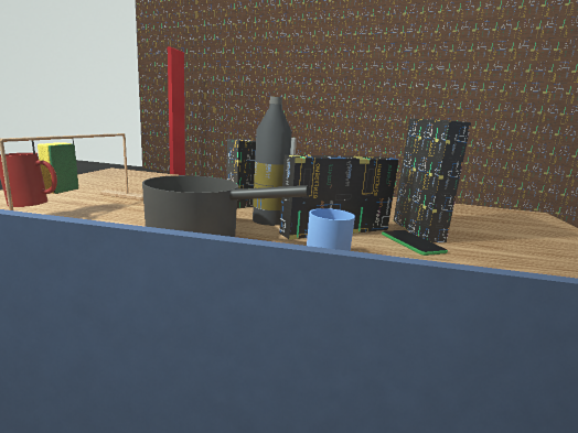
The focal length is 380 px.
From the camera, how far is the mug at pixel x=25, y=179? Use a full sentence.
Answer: Relative to the camera, the mug at pixel x=25, y=179 sits at a depth of 0.826 m.
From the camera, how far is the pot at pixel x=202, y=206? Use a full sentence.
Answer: Relative to the camera, the pot at pixel x=202, y=206 sits at a depth of 0.762 m.
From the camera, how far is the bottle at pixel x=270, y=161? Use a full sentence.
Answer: Relative to the camera, the bottle at pixel x=270, y=161 sits at a depth of 0.936 m.
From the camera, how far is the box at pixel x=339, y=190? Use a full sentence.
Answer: Relative to the camera, the box at pixel x=339, y=190 sits at a depth of 0.906 m.
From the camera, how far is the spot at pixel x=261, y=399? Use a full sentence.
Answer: Relative to the camera, the spot at pixel x=261, y=399 sits at a depth of 0.546 m.
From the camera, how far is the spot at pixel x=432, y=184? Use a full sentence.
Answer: Relative to the camera, the spot at pixel x=432, y=184 sits at a depth of 0.915 m.
